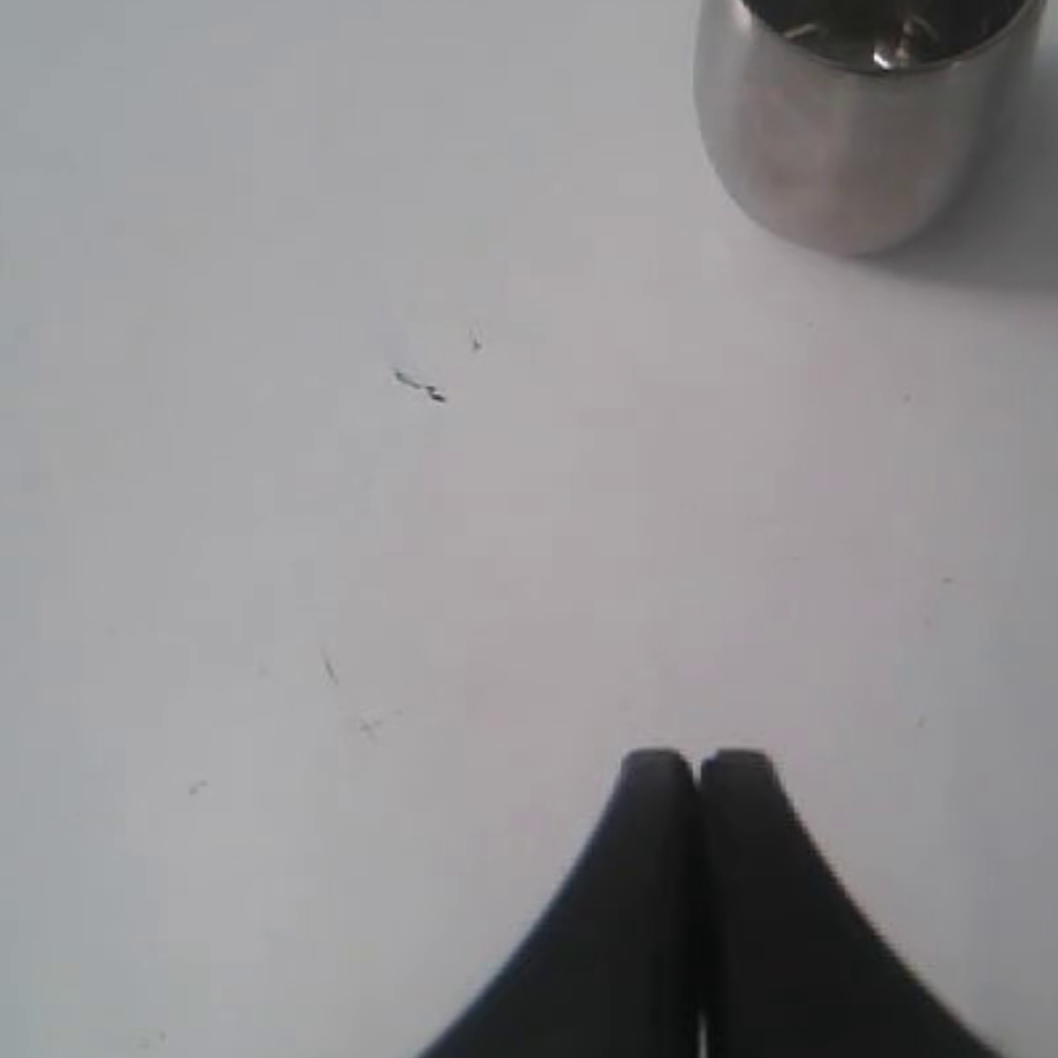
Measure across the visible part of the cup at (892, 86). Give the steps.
Real size: about 6.8 cm
Edges: (696, 86), (1016, 86)
Apparent size = 1016 - 696 = 320 px
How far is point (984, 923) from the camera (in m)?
0.269
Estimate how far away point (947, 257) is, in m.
0.332
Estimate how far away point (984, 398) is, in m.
0.317
